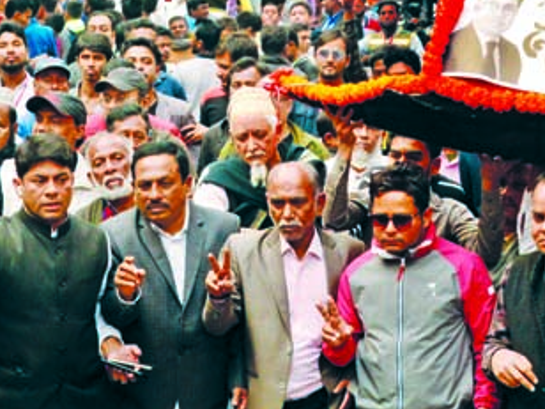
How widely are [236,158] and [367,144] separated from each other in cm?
83

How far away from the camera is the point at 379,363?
5.69 metres

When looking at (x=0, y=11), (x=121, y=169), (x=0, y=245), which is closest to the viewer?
(x=0, y=245)

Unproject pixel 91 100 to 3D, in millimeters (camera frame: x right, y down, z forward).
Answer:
(-1138, -654, 9308)

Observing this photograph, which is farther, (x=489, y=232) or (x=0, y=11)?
(x=0, y=11)

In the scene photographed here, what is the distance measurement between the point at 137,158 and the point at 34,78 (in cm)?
323

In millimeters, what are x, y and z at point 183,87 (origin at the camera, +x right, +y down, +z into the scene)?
(-646, -844, 10758)

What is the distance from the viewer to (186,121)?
30.1ft

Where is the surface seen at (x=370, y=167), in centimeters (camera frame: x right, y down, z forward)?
(48, -18, 738)

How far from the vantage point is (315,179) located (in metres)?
6.01

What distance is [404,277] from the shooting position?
5.67 meters

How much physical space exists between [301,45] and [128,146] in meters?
6.10

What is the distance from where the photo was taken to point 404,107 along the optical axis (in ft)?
18.5

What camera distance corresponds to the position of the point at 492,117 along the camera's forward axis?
5.44 m

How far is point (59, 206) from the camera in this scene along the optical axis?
5.48m

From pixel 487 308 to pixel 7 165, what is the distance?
8.15 feet

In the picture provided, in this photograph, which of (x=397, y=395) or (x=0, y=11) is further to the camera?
(x=0, y=11)

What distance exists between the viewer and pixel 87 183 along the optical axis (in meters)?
7.12

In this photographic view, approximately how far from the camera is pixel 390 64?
28.3ft

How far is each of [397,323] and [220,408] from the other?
88cm

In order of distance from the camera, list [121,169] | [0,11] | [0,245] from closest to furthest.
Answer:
[0,245]
[121,169]
[0,11]

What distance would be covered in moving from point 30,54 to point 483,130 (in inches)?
298
